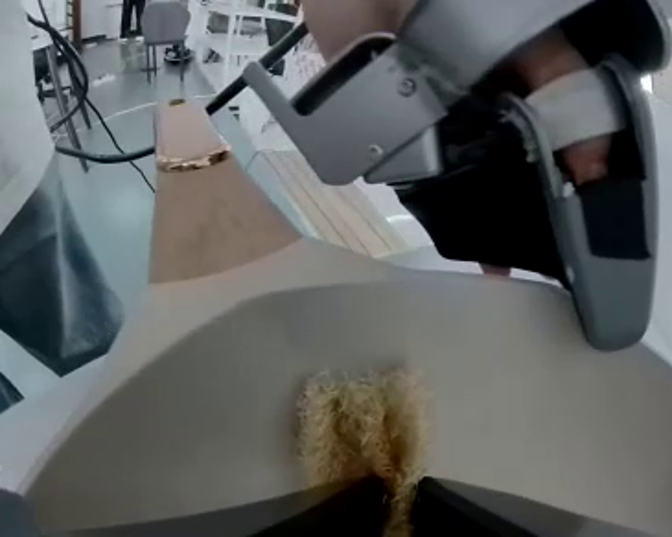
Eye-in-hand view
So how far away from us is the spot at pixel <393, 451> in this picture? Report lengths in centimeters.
7.8
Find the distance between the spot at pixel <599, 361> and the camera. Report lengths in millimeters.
83
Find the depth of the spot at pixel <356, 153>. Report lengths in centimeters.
11.9
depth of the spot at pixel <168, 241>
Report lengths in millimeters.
102
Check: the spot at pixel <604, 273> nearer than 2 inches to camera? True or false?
false
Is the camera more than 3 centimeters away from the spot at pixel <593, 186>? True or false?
true
